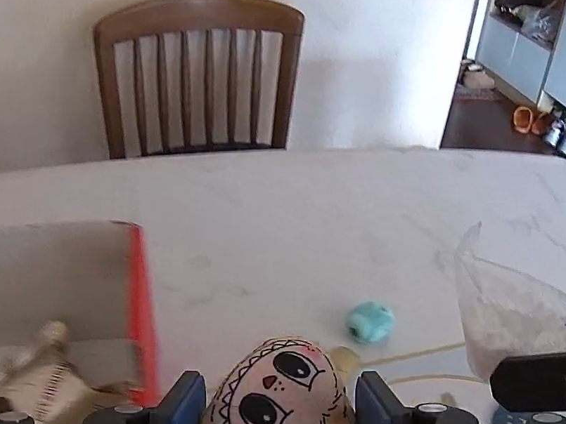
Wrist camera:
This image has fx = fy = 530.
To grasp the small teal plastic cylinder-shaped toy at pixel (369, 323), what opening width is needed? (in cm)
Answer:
3.6 cm
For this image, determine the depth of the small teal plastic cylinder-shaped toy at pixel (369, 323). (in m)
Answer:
0.395 m
